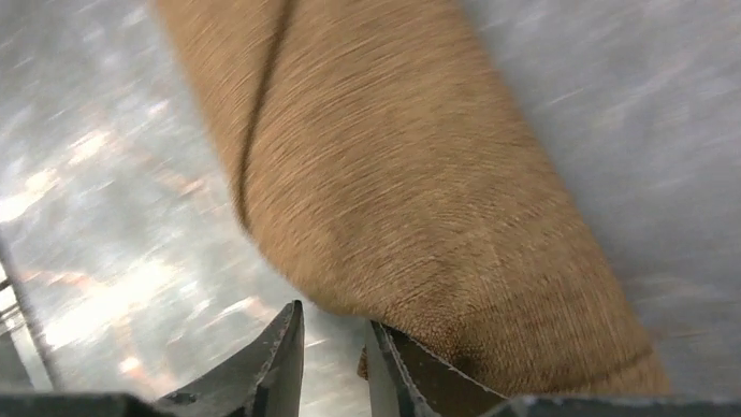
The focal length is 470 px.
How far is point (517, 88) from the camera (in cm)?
13.3
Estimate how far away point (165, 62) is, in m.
0.172
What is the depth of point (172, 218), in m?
0.178
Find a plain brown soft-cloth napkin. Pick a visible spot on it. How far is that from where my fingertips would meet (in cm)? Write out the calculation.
Where the fingertips would meet: at (335, 311), depth: about 15.0 cm
Plain brown soft-cloth napkin: at (404, 204), depth: about 12.8 cm
Ahead = object depth - fingertip depth = 12.8 - 15.0 = -2.2 cm
Right of the fingertips: about 1.9 cm
Down from the fingertips: about -3.2 cm
Straight-line distance = sqrt(ahead^2 + right^2 + down^2) = sqrt((-2.2)^2 + 1.9^2 + (-3.2)^2) = 4.3 cm
